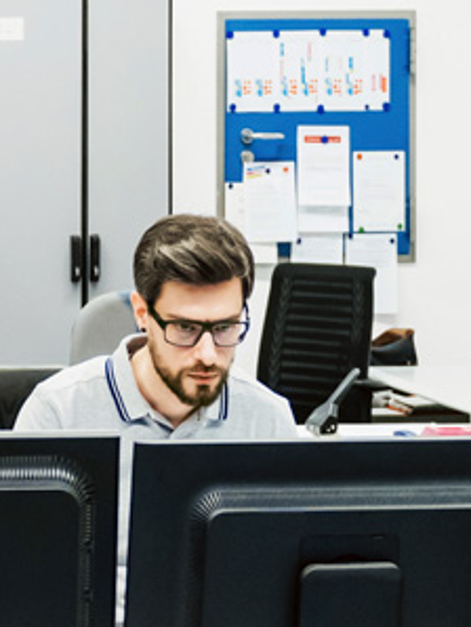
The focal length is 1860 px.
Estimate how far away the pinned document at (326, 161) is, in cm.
685.2
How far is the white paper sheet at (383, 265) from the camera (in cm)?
694.5
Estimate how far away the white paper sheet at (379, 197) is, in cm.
689.5
